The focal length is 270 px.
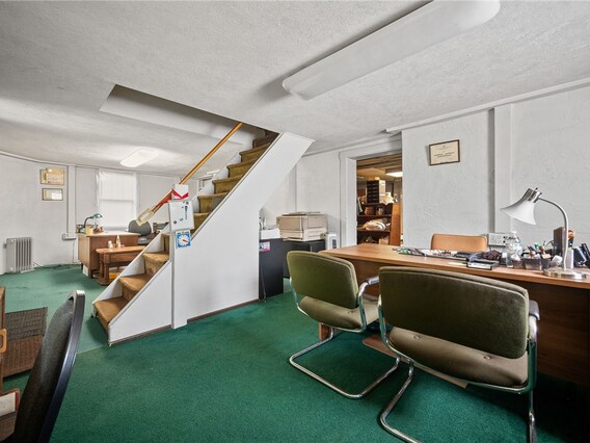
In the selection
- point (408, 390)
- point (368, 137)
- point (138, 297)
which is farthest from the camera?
point (368, 137)

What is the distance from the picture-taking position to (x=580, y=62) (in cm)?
221

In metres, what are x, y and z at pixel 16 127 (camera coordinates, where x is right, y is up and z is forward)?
(-3.72, 1.25, 3.57)

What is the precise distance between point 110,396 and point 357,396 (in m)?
1.58

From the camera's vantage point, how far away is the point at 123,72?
2.16 metres

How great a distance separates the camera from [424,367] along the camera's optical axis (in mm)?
1384

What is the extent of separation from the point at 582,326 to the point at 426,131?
2.66 meters

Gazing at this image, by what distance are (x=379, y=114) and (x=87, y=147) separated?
4.83 metres

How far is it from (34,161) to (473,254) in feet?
25.9

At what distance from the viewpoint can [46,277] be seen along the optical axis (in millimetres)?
4965

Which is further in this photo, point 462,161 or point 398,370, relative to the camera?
point 462,161

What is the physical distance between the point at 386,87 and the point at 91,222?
23.0 ft

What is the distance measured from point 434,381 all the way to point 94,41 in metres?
3.25

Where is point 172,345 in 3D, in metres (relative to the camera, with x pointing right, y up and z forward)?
(-1.09, -1.10, 2.40)

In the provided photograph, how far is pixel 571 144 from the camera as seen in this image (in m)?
2.61

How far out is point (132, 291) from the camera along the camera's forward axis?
2.80 metres

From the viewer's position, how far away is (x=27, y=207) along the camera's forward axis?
5636 mm

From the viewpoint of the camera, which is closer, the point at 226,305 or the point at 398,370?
the point at 398,370

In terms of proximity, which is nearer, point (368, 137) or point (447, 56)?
point (447, 56)

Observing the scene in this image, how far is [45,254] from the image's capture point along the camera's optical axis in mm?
5908

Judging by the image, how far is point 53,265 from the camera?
5957 mm

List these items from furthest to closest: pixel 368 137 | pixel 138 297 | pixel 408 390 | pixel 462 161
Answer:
1. pixel 368 137
2. pixel 462 161
3. pixel 138 297
4. pixel 408 390

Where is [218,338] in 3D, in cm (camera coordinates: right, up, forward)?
(-72, -109, 253)
